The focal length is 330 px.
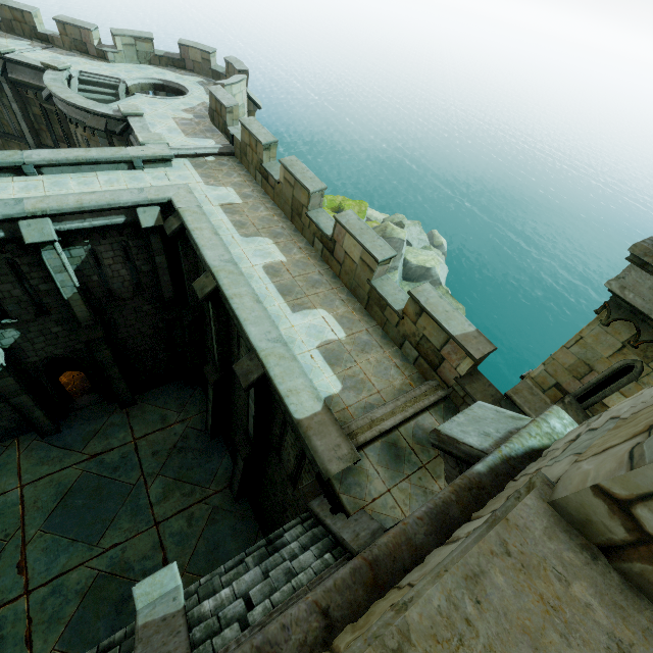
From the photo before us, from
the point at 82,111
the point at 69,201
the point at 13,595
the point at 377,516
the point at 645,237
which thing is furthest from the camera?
the point at 645,237

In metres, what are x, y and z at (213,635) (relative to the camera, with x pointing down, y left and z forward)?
(4.89, 1.79, 5.18)

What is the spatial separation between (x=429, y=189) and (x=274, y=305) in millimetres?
75340

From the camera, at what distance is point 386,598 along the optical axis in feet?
4.61

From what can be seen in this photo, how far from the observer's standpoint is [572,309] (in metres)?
52.8

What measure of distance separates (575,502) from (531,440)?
1.15m

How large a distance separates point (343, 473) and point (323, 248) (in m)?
7.27

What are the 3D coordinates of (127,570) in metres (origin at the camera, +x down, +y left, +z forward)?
(9.37, 7.65, 12.52)

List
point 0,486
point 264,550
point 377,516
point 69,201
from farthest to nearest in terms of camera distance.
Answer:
1. point 0,486
2. point 69,201
3. point 264,550
4. point 377,516

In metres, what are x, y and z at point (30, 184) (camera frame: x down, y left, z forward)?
(-4.87, 10.14, 11.17)

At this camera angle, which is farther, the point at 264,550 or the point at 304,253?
the point at 304,253

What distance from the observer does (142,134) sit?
1373 cm

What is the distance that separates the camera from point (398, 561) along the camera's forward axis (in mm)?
1583

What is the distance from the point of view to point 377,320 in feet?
32.2

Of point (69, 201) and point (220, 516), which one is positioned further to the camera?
point (220, 516)

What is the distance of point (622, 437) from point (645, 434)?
0.13 m

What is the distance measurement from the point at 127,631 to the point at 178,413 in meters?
11.9

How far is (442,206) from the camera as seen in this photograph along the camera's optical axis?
224 feet

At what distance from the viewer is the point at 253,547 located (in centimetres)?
687

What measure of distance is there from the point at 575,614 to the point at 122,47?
28765 millimetres

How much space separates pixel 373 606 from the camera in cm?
141

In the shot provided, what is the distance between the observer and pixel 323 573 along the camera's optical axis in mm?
5668

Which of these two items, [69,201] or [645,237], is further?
[645,237]
